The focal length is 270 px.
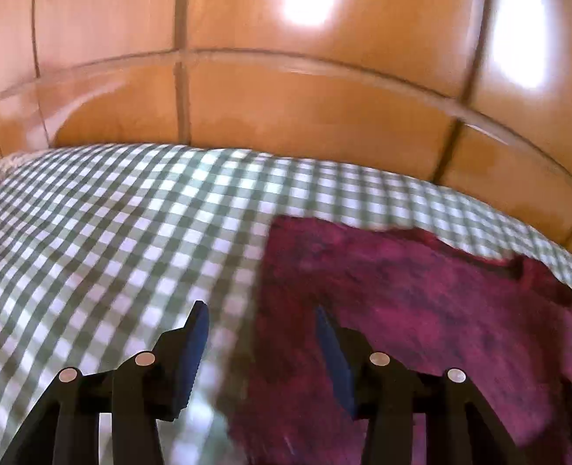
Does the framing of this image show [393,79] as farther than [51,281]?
Yes

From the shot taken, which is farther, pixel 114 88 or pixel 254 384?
pixel 114 88

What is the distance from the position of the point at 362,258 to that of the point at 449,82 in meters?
0.27

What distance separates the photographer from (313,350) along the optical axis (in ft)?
0.55

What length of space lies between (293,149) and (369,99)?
0.13 m

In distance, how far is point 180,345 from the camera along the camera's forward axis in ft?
0.26

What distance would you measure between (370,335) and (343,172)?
217 mm

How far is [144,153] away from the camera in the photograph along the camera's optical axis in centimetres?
32.7

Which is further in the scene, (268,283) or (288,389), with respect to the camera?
(268,283)

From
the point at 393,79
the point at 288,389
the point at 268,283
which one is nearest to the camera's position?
the point at 288,389

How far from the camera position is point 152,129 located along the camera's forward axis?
0.36 meters

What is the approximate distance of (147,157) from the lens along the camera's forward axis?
31.9cm

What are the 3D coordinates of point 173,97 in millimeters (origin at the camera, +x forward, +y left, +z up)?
(330, 157, 196)

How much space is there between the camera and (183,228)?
24.0 centimetres

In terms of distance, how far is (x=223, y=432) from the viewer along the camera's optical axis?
12.3cm

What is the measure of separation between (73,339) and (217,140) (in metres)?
0.31

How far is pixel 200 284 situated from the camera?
0.651ft

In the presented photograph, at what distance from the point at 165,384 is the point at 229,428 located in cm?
9.6

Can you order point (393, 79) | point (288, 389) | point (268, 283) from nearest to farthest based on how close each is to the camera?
point (288, 389) → point (268, 283) → point (393, 79)

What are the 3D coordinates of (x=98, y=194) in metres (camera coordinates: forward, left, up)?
(0.263, 0.220, 0.048)

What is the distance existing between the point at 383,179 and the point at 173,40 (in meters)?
0.34

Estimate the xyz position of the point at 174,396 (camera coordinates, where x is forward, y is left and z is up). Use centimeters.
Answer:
(5.9, 3.0, -4.4)

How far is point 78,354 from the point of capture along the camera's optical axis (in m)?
0.13
